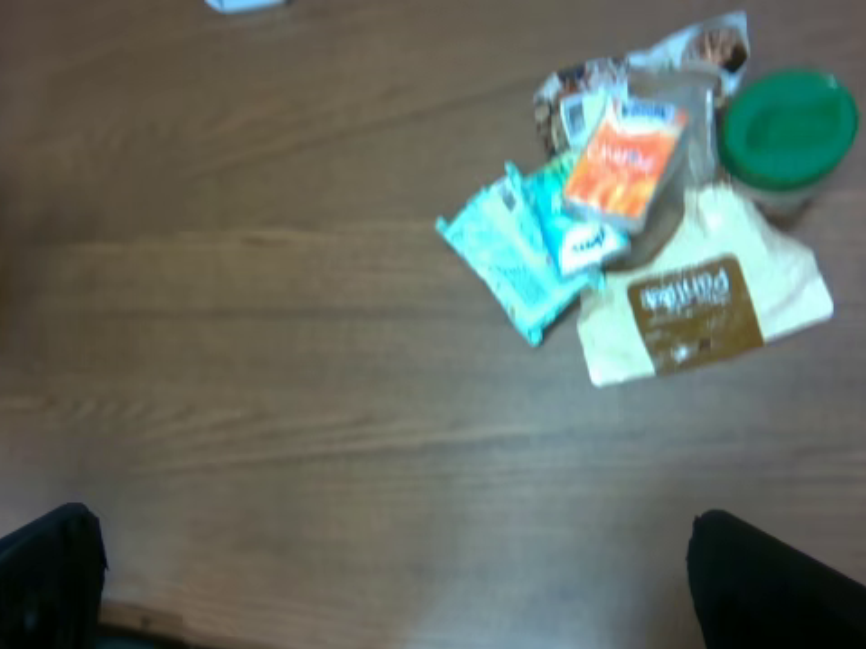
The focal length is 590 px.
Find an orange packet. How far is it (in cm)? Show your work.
Location: (624, 165)
Edge pixels: (598, 217), (657, 102)
Apparent size = sqrt((657 - 598)^2 + (217 - 102)^2) = 129 px
Physical size ≈ 7.9 cm
Distance from the camera = focal length * physical size / apparent size = 590 * 7.9 / 129 = 36.1 cm
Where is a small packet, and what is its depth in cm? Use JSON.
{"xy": [729, 290], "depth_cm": 35.8}
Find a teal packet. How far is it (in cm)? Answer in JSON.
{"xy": [492, 235], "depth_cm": 43.7}
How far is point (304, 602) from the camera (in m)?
0.476
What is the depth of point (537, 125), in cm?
45.1
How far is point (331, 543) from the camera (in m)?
0.474
